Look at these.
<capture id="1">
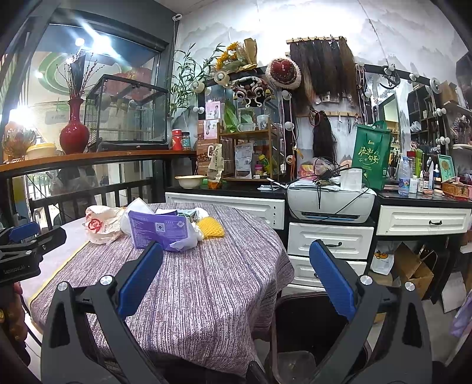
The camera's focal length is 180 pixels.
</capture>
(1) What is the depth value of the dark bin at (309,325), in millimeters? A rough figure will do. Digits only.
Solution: 419
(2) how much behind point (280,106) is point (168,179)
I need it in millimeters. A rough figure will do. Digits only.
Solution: 573
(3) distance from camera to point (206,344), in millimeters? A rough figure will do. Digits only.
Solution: 161
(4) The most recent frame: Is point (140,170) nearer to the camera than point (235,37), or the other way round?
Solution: point (235,37)
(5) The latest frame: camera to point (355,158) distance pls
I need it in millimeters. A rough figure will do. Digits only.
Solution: 791
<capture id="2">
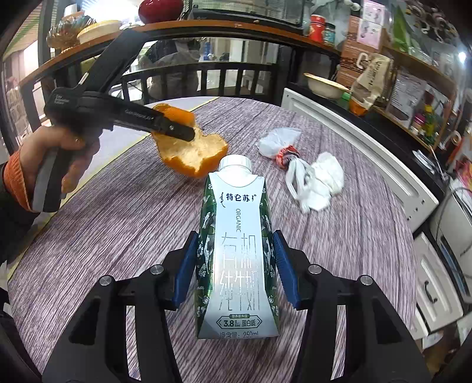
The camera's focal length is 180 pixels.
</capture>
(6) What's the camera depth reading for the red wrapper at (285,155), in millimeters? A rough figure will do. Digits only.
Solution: 263
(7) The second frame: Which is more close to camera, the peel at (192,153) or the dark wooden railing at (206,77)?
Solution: peel
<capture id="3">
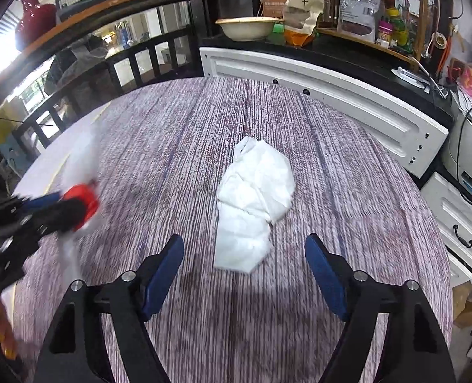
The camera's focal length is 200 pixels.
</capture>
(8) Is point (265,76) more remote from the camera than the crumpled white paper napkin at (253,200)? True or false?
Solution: true
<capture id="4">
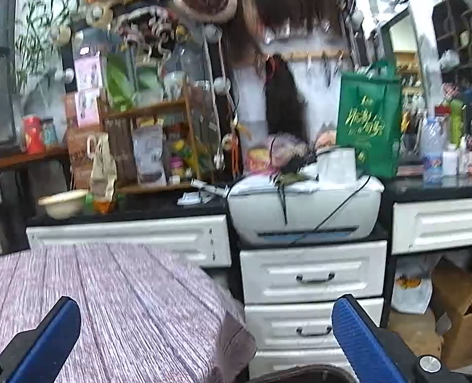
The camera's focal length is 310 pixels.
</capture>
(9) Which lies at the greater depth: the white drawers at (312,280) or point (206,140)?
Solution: point (206,140)
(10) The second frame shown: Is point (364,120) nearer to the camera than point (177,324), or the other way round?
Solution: point (177,324)
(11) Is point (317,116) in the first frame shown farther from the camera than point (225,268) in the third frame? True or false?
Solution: true
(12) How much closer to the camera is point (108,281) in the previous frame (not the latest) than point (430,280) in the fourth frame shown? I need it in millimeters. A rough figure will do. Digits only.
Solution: 850
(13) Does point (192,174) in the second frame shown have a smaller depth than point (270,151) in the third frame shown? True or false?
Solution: false
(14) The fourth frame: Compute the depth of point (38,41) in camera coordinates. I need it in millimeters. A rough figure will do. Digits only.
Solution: 1213
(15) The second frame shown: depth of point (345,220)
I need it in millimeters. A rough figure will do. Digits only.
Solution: 215
